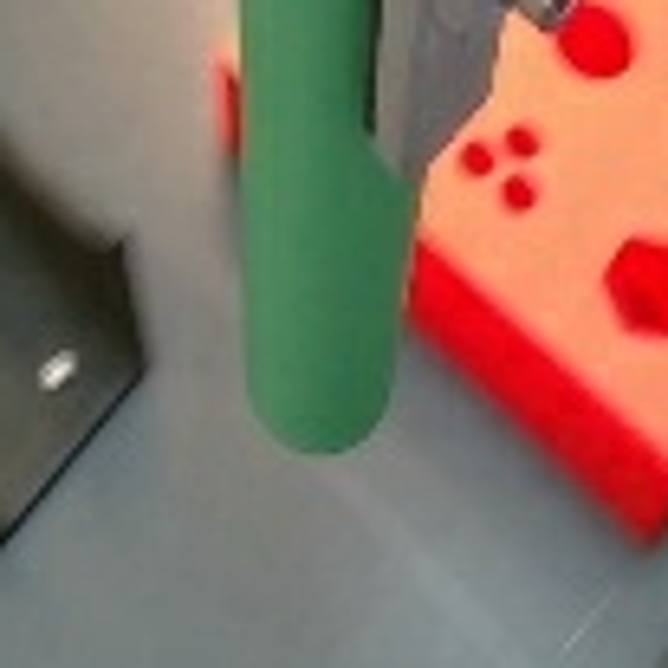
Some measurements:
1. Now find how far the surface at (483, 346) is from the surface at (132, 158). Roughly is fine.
0.18 meters
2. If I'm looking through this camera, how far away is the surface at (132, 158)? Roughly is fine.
0.47 meters
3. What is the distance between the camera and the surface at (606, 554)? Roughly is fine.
0.41 meters
